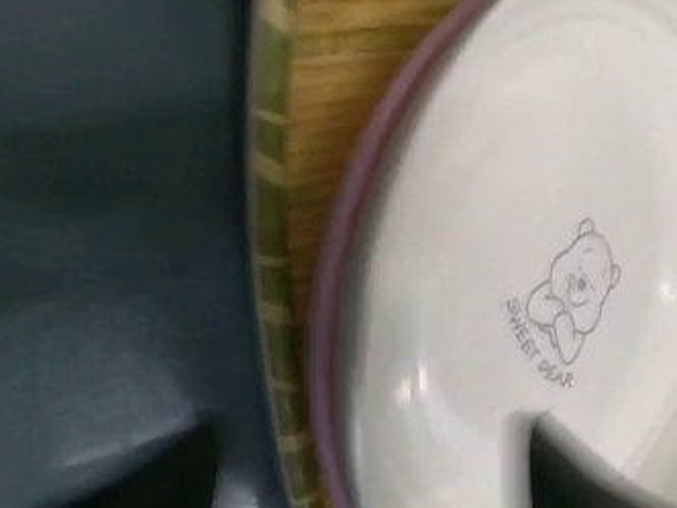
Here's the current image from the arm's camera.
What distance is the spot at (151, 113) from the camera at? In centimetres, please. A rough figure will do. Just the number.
18
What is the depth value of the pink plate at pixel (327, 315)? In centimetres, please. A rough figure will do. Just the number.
18
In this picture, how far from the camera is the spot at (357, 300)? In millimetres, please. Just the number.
171
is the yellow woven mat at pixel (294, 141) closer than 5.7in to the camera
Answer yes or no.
No
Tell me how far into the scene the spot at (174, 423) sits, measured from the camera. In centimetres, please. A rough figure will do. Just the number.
20
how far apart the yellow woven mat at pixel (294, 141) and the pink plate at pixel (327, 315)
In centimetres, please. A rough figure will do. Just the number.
4
